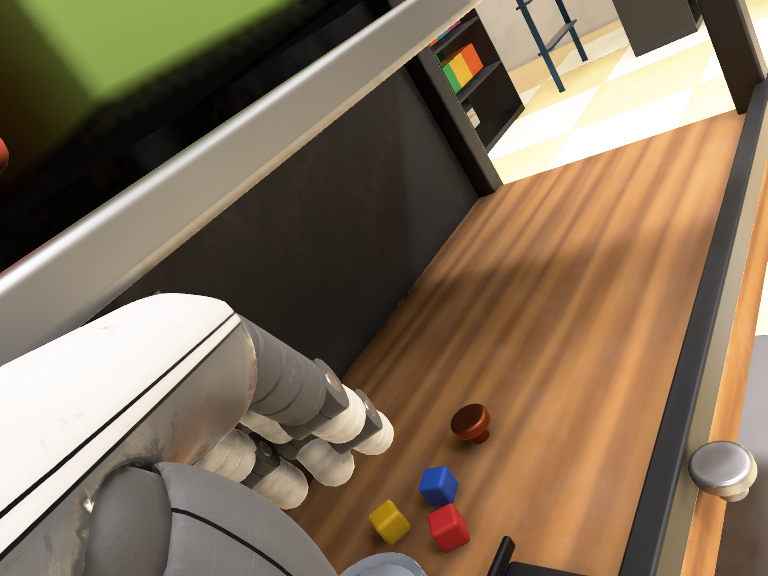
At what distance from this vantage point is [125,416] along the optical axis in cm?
10.4

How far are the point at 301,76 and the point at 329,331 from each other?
65.6cm

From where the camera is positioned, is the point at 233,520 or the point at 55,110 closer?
the point at 233,520

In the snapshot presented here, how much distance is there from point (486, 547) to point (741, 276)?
34.6 centimetres

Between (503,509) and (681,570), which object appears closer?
(681,570)

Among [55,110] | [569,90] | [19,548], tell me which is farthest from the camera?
[569,90]

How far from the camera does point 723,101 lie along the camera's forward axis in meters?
3.137

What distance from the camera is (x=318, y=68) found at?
227 millimetres

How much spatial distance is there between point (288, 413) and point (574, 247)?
0.669 m

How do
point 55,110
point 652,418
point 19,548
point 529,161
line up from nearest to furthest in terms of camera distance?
point 19,548 → point 55,110 → point 652,418 → point 529,161

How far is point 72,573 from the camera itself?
0.081 m

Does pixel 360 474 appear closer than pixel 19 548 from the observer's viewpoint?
No

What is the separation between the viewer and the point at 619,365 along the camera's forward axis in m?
0.568

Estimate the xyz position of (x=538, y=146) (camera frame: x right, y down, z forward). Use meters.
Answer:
(1.076, -0.986, 4.204)

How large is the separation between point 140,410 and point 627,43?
583.5 centimetres

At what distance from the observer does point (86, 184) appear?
65.6 centimetres

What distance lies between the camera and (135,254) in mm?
167

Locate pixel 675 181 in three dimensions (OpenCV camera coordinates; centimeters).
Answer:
(38.5, -14.1, 79.7)

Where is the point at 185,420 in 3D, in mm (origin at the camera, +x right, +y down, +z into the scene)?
(-40, 27, 121)

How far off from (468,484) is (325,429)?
0.358 m

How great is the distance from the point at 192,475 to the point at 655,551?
350mm

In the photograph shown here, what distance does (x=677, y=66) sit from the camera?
397.0cm

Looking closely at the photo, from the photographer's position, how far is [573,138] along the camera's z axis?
12.892 ft
